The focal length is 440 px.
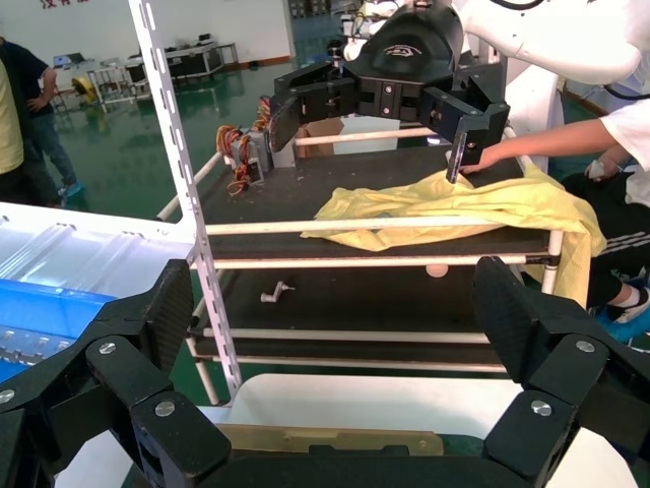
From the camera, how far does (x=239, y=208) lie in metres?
1.395

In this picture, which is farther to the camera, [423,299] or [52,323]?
[423,299]

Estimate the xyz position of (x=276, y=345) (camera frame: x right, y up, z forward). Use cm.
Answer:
(-15.7, -32.6, 141.7)

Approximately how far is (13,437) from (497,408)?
31.49 inches

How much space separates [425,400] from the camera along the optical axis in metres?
0.760

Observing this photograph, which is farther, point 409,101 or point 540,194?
point 540,194

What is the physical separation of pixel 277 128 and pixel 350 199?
1015 mm

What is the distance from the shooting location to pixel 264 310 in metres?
1.544

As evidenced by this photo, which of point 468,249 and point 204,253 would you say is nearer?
point 204,253

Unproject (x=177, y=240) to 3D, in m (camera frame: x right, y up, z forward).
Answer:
(-0.237, 0.006, 0.698)

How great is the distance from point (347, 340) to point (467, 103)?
1168mm

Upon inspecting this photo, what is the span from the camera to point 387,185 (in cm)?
146.3

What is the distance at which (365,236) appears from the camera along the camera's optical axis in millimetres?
1177

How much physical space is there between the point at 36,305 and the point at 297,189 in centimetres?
107.8

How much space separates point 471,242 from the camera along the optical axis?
46.27 inches

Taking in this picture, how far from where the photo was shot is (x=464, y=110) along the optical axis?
0.914 ft

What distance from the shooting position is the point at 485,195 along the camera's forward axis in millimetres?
1182

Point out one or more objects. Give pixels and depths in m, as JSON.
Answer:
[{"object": "yellow cloth", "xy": [452, 209], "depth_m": 1.192}]
